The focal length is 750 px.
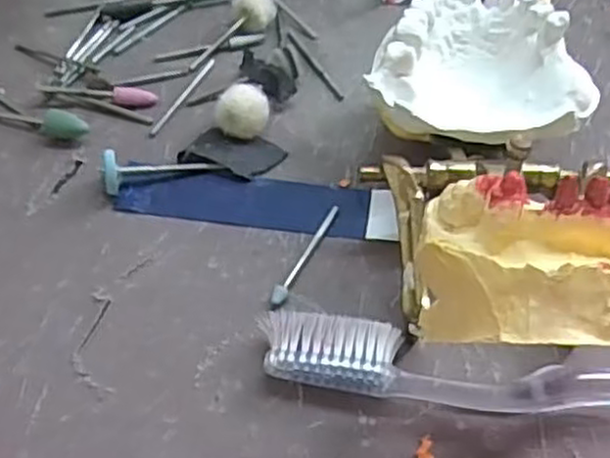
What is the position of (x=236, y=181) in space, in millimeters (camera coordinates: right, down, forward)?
(-23, -16, 259)

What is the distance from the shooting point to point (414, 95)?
0.24 metres

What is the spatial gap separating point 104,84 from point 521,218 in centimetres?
18.2

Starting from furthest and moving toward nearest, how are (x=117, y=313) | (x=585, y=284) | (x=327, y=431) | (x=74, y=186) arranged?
(x=74, y=186), (x=117, y=313), (x=327, y=431), (x=585, y=284)

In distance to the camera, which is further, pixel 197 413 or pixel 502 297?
pixel 197 413

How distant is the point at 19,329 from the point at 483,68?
174 millimetres

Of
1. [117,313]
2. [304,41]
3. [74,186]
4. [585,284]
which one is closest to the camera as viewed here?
[585,284]

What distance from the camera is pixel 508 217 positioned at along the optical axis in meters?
0.15

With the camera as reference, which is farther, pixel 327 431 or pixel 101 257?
pixel 101 257

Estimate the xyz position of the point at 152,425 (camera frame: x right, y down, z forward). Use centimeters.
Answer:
(-4.2, 5.4, 20.5)

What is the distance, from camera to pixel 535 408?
208 mm

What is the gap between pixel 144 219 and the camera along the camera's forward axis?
0.817 ft

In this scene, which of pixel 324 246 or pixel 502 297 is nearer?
pixel 502 297

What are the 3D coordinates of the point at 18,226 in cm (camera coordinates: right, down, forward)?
(-9.4, -0.1, 24.8)

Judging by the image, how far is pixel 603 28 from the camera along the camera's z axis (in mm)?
315

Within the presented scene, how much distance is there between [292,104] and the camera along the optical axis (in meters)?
0.28

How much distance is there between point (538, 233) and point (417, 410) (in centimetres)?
7.5

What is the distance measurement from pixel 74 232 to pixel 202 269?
4.5 cm

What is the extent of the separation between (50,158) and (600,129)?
0.651 feet

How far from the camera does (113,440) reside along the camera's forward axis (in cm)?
20.3

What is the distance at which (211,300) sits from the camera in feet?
0.75

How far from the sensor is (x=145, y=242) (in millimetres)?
243
